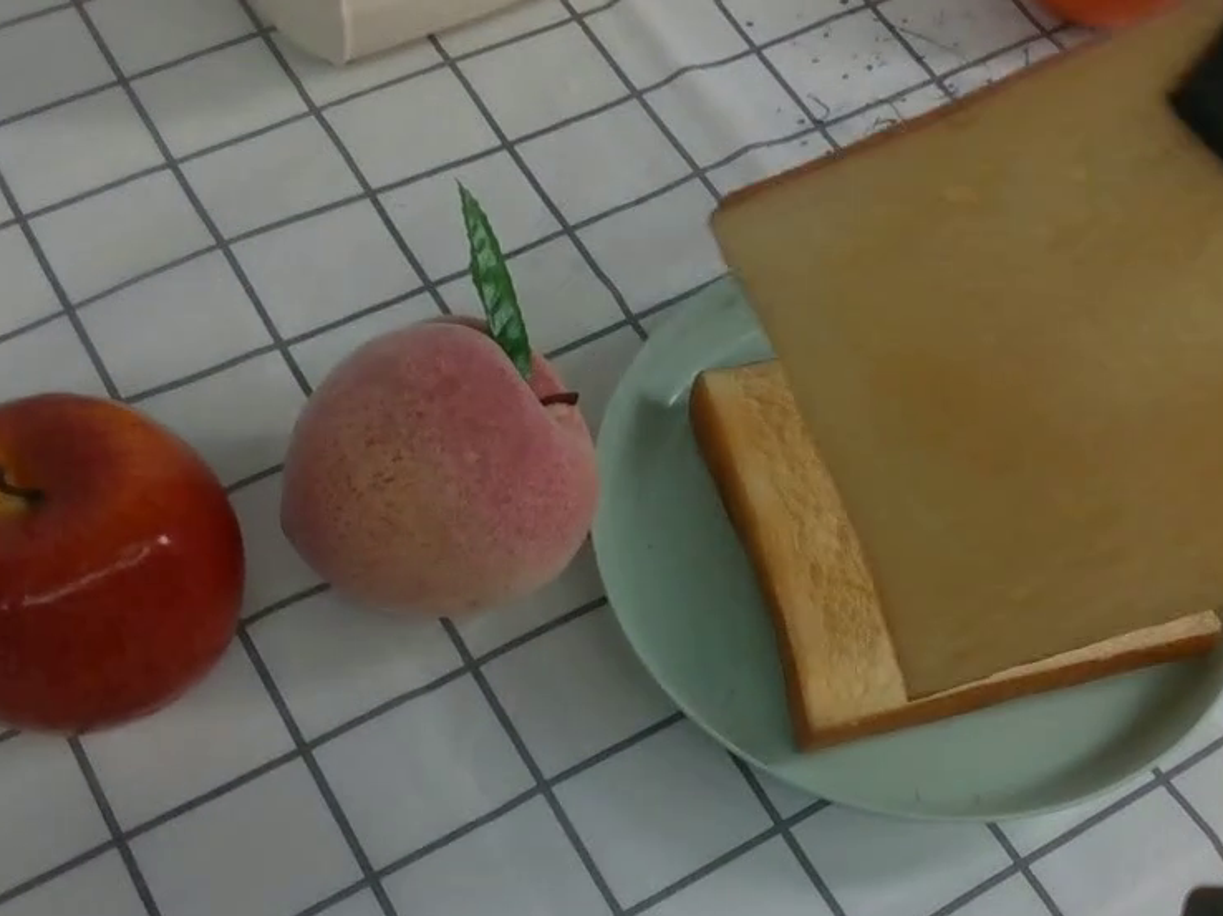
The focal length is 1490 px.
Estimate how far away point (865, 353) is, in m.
0.296
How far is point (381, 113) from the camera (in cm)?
51.7
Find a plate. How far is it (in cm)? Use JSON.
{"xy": [1029, 756], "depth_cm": 40.8}
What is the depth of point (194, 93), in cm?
50.9
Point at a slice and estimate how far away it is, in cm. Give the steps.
Position in the image: (1089, 337)
Opposite edges: (989, 88), (1211, 607)
Span in the image = sqrt((1211 - 989)**2 + (607 - 88)**2) = 564 px
True span ~ 10.7 cm
Distance from the camera = focal length * true span / span in the image = 1490 * 10.7 / 564 = 28.3 cm
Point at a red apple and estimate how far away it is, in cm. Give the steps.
Position in the image: (58, 544)
Opposite edges: (18, 399), (104, 726)
Span in the image = sqrt((104 - 18)**2 + (726 - 399)**2) = 338 px
True span ~ 7.7 cm
Distance from the camera = focal length * true span / span in the image = 1490 * 7.7 / 338 = 33.9 cm
